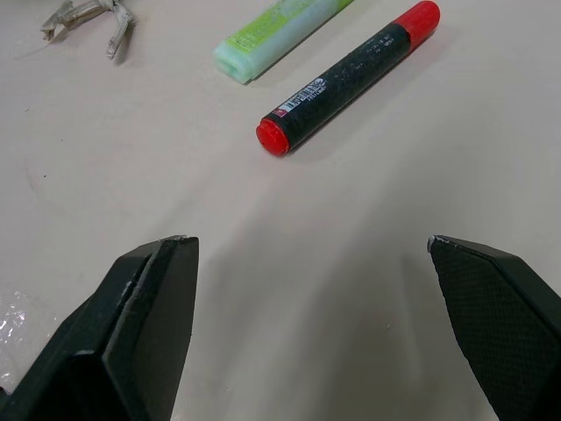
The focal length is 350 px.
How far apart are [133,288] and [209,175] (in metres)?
0.090

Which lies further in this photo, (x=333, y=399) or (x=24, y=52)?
(x=24, y=52)

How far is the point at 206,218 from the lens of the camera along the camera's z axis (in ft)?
0.460

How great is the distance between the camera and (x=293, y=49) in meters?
0.180

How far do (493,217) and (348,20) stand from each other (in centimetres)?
12.8

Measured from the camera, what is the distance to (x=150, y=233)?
0.138m

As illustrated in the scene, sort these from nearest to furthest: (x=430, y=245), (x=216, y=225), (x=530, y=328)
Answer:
1. (x=530, y=328)
2. (x=430, y=245)
3. (x=216, y=225)

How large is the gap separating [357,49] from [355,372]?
13.8 cm

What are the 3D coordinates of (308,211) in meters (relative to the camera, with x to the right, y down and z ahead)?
(0.013, 0.001, 0.139)

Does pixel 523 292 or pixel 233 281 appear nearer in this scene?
pixel 523 292

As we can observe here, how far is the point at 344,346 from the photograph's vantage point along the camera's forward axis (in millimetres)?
115

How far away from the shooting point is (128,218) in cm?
14.2

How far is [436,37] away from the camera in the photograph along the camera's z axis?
0.177 meters

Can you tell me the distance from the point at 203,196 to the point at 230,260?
32mm

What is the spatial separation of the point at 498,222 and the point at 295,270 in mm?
80

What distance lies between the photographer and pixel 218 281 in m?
0.127

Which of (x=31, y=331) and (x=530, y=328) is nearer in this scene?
(x=530, y=328)

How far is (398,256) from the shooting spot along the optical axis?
12.8cm

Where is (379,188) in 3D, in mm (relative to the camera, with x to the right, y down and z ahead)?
(42, -9, 141)

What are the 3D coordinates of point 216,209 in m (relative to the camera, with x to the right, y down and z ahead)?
(-0.024, 0.000, 0.142)

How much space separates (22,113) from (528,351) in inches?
8.72

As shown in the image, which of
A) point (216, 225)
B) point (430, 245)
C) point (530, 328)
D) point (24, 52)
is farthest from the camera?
point (24, 52)

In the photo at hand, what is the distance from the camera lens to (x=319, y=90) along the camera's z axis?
14.9 centimetres
